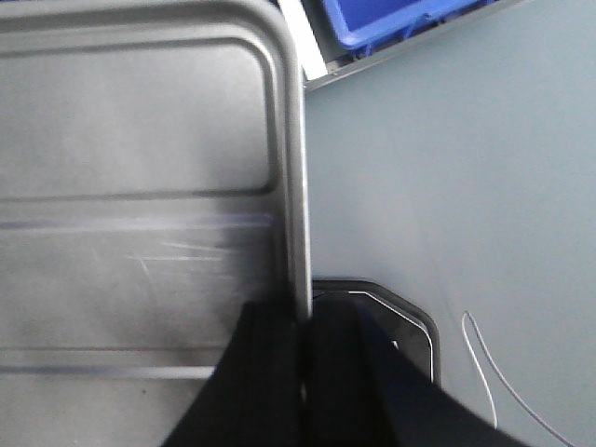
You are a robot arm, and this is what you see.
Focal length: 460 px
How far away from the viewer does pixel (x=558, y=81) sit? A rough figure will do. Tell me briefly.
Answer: Roughly 972 mm from the viewpoint.
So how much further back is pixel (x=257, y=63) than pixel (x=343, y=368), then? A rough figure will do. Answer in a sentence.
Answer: Pixel (x=257, y=63) is farther by 22 mm.
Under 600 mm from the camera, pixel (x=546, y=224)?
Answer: No
